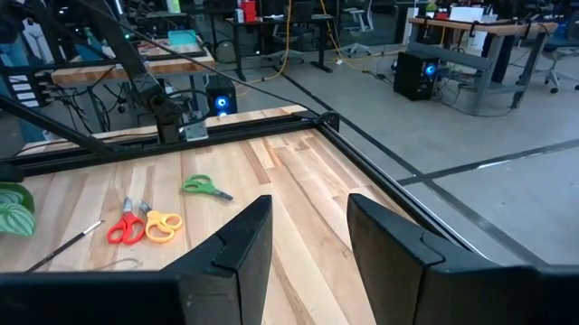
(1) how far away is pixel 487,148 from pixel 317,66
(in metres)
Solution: 3.260 m.
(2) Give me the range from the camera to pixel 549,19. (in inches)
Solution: 115.3 in.
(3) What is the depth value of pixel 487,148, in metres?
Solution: 2.469 m.
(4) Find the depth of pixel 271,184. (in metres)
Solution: 0.575 m.
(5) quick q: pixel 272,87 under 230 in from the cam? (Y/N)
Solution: Y.
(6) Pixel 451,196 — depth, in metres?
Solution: 1.926 m.
